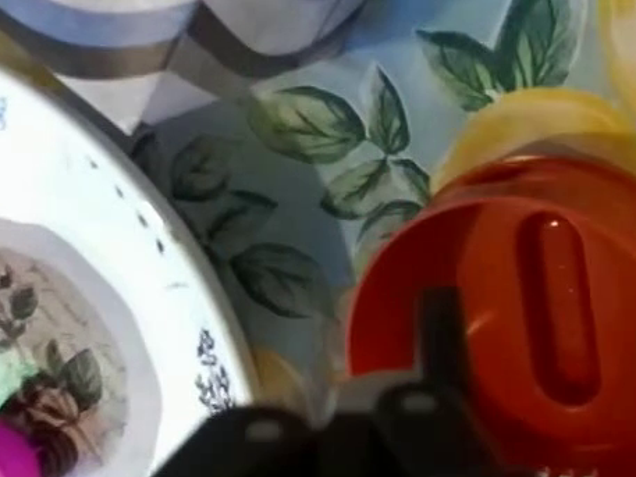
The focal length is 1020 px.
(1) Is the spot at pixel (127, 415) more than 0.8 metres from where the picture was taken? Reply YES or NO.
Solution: NO
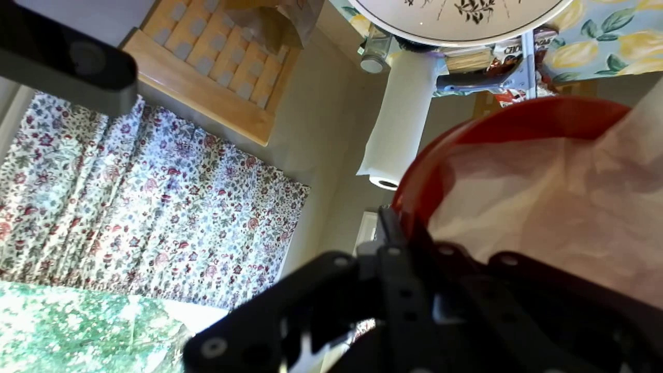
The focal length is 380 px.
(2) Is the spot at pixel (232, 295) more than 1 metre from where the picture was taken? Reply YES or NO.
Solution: YES
